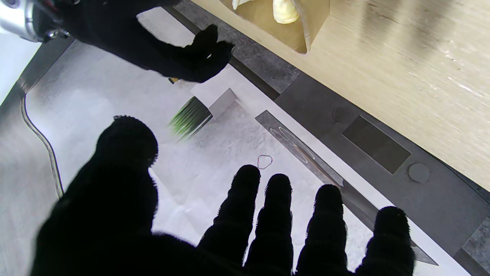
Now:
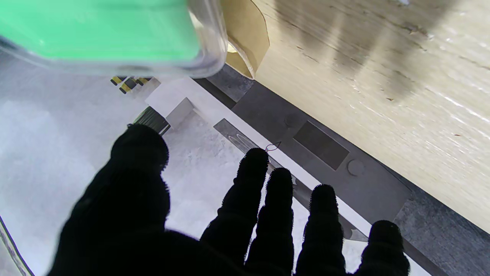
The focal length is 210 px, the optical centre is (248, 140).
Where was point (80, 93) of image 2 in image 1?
[134, 83]
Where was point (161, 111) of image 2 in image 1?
[205, 101]
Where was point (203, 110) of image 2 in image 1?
[245, 101]
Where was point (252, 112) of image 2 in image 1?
[297, 104]
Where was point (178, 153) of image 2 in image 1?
[218, 143]
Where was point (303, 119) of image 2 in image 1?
[355, 114]
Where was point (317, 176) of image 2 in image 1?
[369, 179]
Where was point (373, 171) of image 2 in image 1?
[442, 178]
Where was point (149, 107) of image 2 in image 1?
[194, 97]
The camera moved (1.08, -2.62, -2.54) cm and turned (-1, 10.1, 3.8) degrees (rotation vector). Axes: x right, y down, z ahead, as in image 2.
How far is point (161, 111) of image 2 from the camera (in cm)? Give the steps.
In image 1: (205, 101)
Lens distortion: small
Without the rotation = (205, 101) rotated by (1, -10.1, -3.8) degrees = (162, 99)
Disparity in y = 99 − 111 = -12 px
Pixels from centre = 99 − 140 = -41 px
Depth = (focal length × move down − pixels from centre × move ahead) / disparity = (210 × (-2.62) − (-41) × (-2.54)) / (-12) = (-550.2 − 104.14) / (-12) = -654.34 / (-12) = 54.5 cm
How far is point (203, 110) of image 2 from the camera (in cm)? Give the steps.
In image 1: (245, 101)
Lens distortion: small
Without the rotation = (245, 101) rotated by (1, -10.1, -3.8) degrees = (205, 98)
Disparity in y = 98 − 110 = -12 px
Pixels from centre = 98 − 140 = -42 px
Depth = (focal length × move down − pixels from centre × move ahead) / disparity = (210 × (-2.62) − (-42) × (-2.54)) / (-12) = (-550.2 − 106.68) / (-12) = -656.88 / (-12) = 54.7 cm
